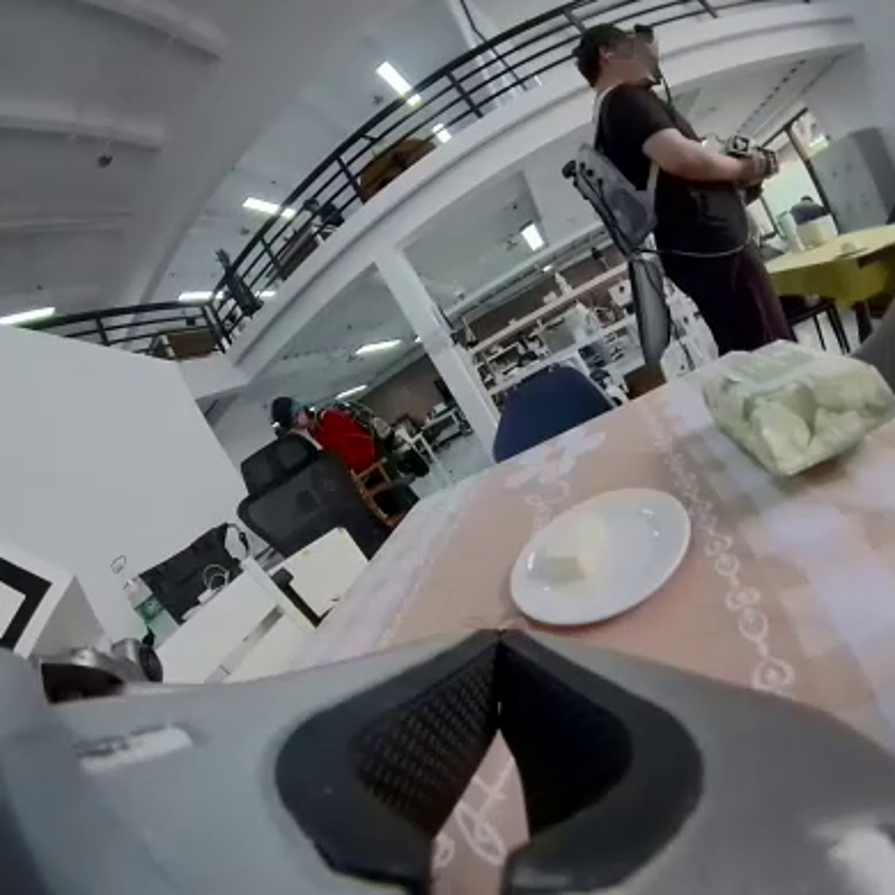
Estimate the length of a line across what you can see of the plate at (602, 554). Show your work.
Real size ~ 14.6 cm
Edges: (515, 600), (688, 514)
Size in the image = sqrt((688 - 515)**2 + (600 - 514)**2) = 193 px
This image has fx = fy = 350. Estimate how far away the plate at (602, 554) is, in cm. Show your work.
Distance from the camera = focal length * real size / size in the image = 350 * 14.6 / 193 = 26.5 cm
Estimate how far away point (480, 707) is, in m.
0.086
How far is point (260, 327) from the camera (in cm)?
314.9
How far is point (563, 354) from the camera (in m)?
2.937
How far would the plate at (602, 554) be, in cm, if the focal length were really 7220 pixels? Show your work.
Distance from the camera = focal length * real size / size in the image = 7220 * 14.6 / 193 = 546.2 cm
